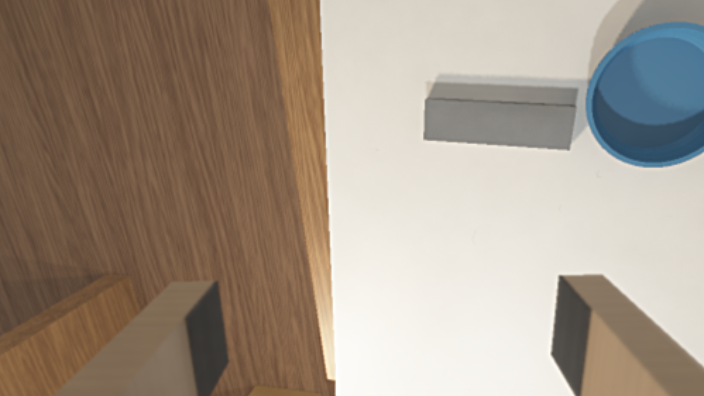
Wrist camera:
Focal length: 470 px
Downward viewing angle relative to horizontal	62 deg
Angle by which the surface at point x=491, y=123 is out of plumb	90 deg
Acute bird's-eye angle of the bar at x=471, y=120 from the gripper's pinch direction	1 deg
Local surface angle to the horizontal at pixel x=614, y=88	0 deg
